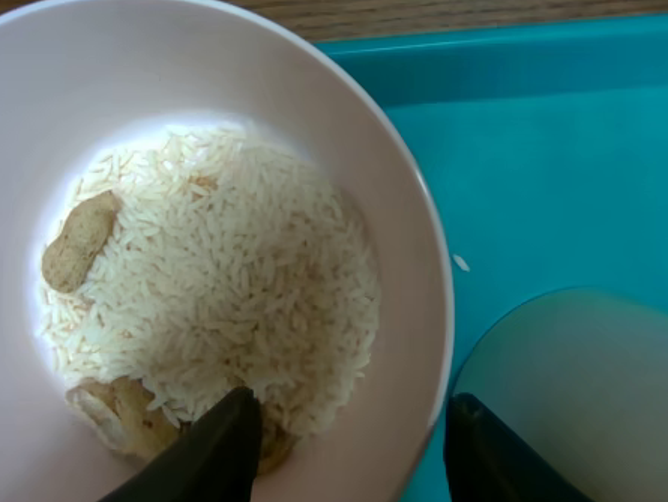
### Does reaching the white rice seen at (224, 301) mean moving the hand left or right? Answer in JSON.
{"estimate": "left"}

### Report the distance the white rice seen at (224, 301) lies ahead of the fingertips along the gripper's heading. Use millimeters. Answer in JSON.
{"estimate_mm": 33}

